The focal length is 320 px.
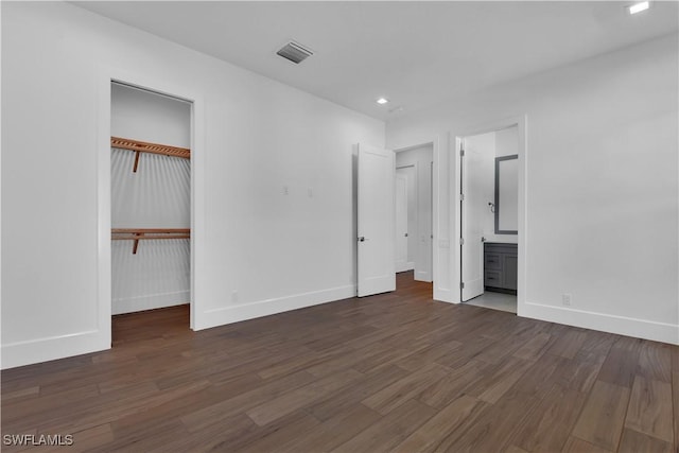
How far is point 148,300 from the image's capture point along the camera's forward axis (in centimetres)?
416

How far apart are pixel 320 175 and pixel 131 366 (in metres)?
3.07

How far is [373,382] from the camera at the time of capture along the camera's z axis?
87.0 inches

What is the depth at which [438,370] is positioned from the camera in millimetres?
2387

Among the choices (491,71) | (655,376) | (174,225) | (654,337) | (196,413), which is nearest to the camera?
(196,413)

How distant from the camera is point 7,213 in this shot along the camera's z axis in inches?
95.3

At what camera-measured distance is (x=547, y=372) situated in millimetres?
2367

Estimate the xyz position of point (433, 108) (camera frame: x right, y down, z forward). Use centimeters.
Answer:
(141, -177, 475)

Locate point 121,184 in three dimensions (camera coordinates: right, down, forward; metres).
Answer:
(-2.76, -0.54, 4.01)

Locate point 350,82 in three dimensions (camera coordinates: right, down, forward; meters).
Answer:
(0.14, -1.82, 3.99)

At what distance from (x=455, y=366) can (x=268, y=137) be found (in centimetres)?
320

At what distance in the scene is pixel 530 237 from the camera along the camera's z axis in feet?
12.4

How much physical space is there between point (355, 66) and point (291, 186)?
64.4 inches

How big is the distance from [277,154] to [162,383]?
276cm

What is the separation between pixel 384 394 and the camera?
6.74ft

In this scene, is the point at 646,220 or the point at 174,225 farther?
the point at 174,225

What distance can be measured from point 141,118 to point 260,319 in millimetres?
3006

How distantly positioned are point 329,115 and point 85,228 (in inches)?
128

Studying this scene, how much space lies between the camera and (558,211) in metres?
3.59

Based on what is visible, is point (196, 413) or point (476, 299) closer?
point (196, 413)

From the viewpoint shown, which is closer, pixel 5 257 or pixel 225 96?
pixel 5 257

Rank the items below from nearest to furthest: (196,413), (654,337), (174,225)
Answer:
1. (196,413)
2. (654,337)
3. (174,225)

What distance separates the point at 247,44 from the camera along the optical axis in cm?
318
